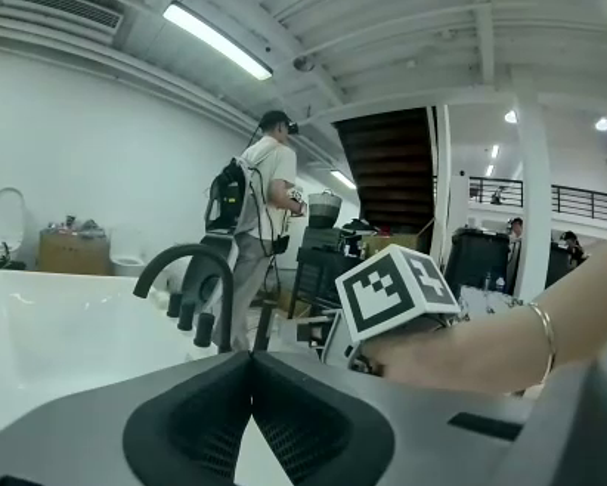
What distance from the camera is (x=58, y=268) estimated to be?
1.52 metres

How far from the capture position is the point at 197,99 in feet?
10.91

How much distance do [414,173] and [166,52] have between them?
5714mm

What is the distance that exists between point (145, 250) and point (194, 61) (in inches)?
141.43

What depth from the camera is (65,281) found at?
84.5 cm

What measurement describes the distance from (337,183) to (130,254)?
22.174ft

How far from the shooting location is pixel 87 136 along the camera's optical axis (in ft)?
7.38

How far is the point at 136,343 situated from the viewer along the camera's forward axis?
36.66 inches

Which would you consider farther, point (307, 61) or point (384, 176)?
point (384, 176)

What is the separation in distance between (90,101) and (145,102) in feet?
3.21

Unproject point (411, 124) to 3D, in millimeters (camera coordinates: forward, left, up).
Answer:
(4155, -2253, 2324)

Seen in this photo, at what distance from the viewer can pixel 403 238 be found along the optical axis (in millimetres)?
3338

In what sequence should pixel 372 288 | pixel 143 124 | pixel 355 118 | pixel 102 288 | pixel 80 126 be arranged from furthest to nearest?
pixel 355 118 > pixel 143 124 > pixel 80 126 > pixel 102 288 > pixel 372 288

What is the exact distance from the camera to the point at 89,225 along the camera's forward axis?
2065 millimetres

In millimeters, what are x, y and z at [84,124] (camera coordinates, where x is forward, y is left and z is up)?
(2168, 3317, 1936)

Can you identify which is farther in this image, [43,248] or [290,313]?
[290,313]

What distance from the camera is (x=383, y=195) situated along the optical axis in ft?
19.04

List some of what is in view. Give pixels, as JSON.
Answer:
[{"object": "faucet", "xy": [263, 319]}]
